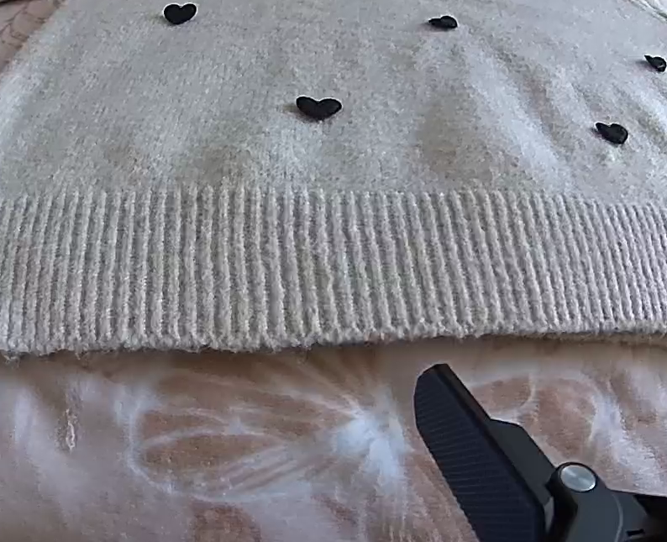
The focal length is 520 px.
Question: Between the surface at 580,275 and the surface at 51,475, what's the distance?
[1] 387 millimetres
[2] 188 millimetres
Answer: 2

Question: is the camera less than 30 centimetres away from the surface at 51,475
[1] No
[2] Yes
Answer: 2

